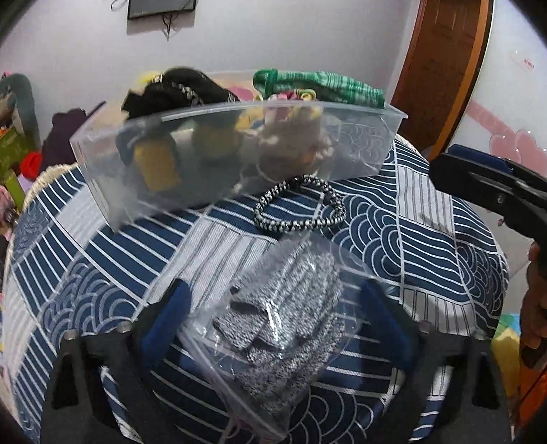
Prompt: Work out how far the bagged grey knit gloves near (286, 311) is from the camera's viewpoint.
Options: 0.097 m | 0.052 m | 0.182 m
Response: 0.097 m

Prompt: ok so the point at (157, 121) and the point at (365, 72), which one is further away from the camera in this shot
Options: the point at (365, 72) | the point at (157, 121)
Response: the point at (365, 72)

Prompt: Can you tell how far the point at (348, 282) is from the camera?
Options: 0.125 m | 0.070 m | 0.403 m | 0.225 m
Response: 0.125 m

